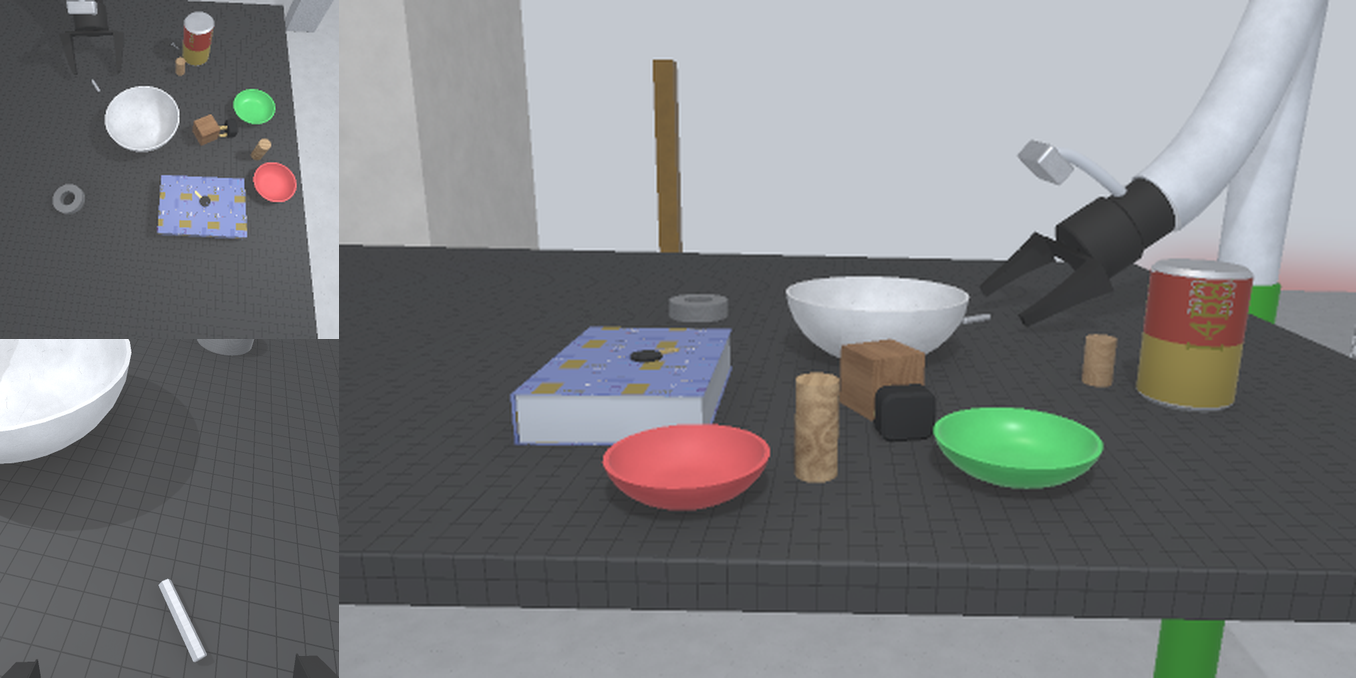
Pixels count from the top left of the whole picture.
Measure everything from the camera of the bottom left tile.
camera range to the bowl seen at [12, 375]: 27 cm
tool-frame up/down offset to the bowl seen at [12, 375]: up 12 cm
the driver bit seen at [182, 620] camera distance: 16 cm
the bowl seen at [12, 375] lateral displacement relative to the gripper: left 13 cm
